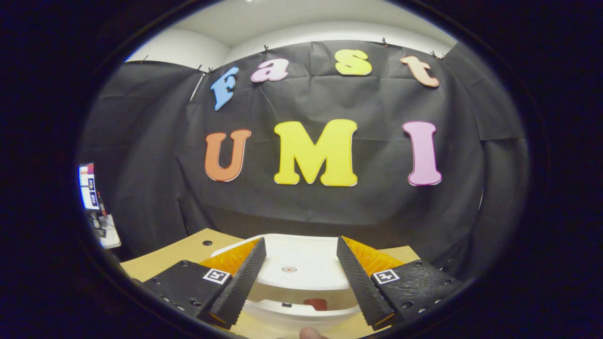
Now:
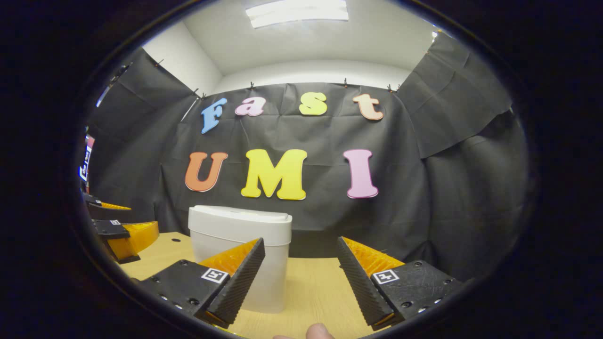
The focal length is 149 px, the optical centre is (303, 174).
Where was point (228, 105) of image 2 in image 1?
[242, 74]
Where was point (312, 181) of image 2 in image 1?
[364, 161]
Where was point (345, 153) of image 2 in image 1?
[404, 126]
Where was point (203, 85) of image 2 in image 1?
[208, 61]
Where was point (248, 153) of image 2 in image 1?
[276, 128]
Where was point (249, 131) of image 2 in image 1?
[274, 100]
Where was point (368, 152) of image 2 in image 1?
[432, 127]
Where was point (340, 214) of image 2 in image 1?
[398, 205]
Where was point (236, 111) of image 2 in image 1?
[253, 78]
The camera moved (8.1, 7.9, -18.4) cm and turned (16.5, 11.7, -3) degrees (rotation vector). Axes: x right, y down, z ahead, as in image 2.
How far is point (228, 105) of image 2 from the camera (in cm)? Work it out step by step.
In image 1: (242, 74)
Lens distortion: too large to triangulate
Depth by eye ≈ 97.3 cm
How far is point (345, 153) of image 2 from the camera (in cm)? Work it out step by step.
In image 1: (404, 126)
Lens distortion: too large to triangulate
Depth by eye ≈ 76.8 cm
